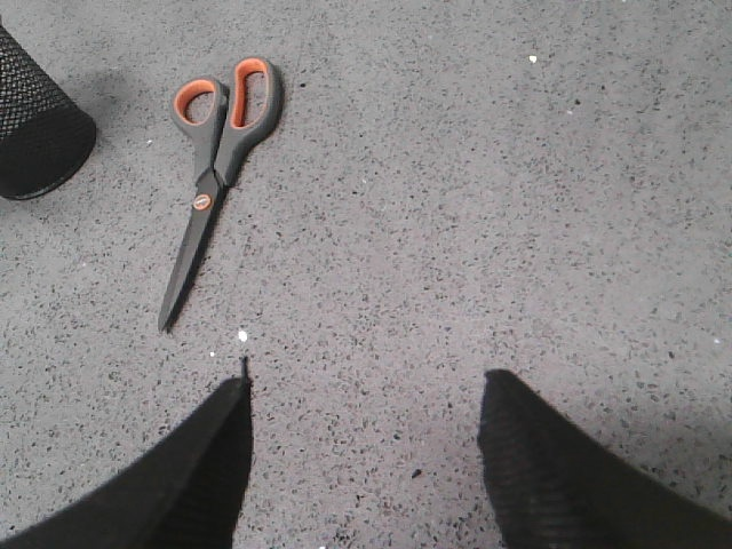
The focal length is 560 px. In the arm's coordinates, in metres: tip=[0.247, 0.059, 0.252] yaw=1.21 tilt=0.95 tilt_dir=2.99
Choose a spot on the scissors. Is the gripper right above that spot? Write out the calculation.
Scissors: pixel (224, 140)
Going straight down, the gripper lands at: (466, 510)
Error right in the picture ≈ -0.125 m
Error up in the picture ≈ 0.220 m
Picture right, in the arm's axes = (cos(yaw), sin(yaw)) = (cos(1.21), sin(1.21)) = (0.353, 0.936)
Picture up, in the arm's axes = (-sin(yaw), cos(yaw)) = (-0.936, 0.353)
Move = error right × picture right + error up × picture up = -0.125 × (0.353, 0.936) + 0.220 × (-0.936, 0.353) = (-0.250, -0.039) m
Target = tip + move = (0.247, 0.059) + (-0.250, -0.039) = (-0.003, 0.020) m
Distance to move = √((-0.250)² + (-0.039)²) = 0.253 m
Lined up (within 0.02 m)? 0.253 ≥ 0.02, so no
